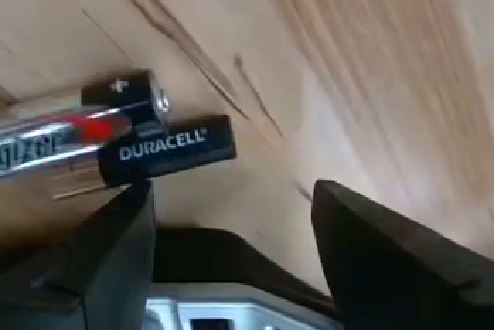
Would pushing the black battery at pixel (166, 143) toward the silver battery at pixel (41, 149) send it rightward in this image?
No.
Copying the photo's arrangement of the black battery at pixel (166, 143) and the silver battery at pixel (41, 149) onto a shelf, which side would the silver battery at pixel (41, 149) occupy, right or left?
Left.
